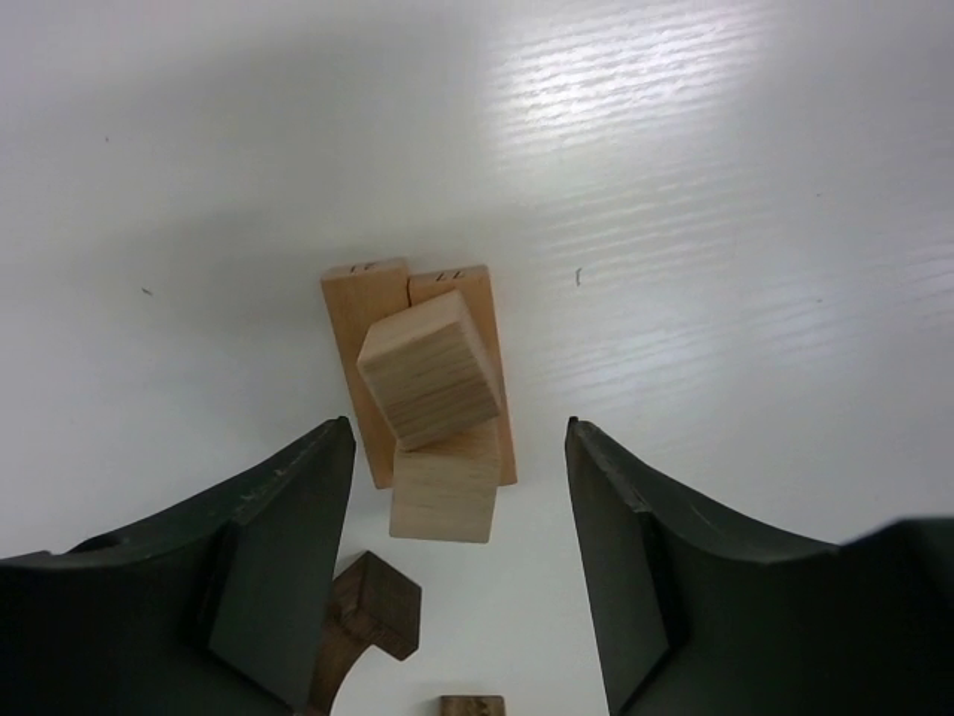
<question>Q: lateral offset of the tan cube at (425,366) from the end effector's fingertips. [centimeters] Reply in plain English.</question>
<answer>It comes to 0.8 cm left.</answer>
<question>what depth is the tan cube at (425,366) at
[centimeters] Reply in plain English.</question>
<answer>Roughly 15.1 cm.</answer>
